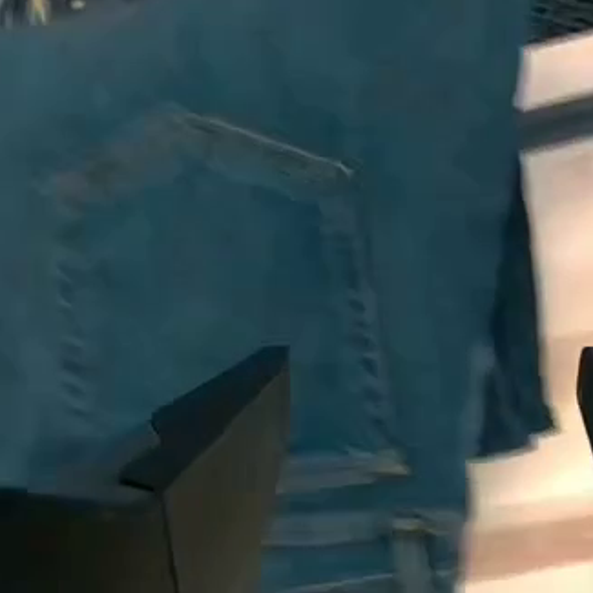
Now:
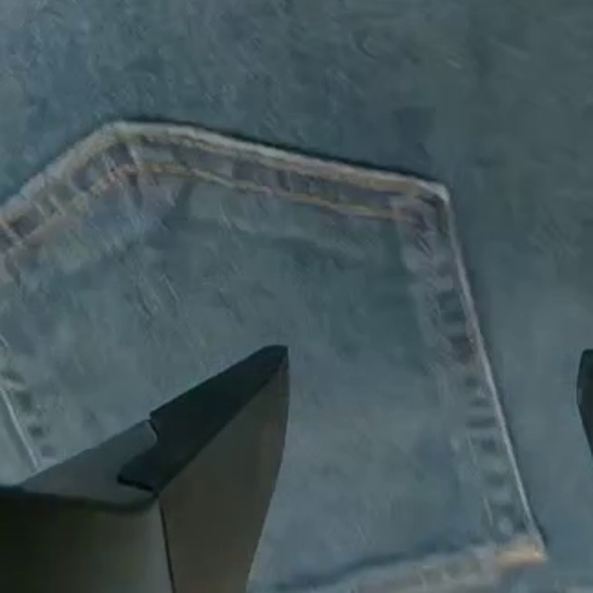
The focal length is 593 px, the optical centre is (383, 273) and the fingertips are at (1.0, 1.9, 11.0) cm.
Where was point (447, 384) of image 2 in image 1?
[340, 304]
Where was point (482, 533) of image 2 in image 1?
[359, 440]
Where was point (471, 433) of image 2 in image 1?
[355, 351]
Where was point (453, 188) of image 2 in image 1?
[355, 167]
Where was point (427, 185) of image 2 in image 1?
[342, 166]
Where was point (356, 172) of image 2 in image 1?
[304, 154]
